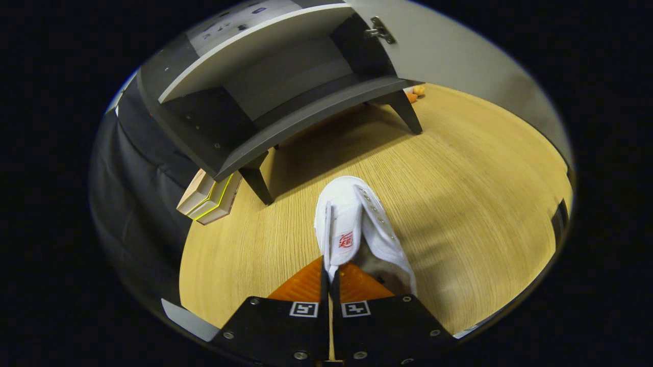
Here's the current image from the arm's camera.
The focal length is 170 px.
What is the depth value of the wooden floor at x=459, y=193? (in cm) Use a full sentence.

Relative to the camera, the wooden floor at x=459, y=193 sits at a depth of 15.9 centimetres.

Which is the closer of the two, the spot at x=318, y=156 or the spot at x=288, y=199? Use a full sentence.

In this photo, of the spot at x=318, y=156 and the spot at x=288, y=199, the one closer to the camera is the spot at x=288, y=199.

Looking at this photo, what's the depth of the spot at x=275, y=262? (in cm) Use a full sentence.

By my estimate, the spot at x=275, y=262 is 20.7 centimetres from the camera.

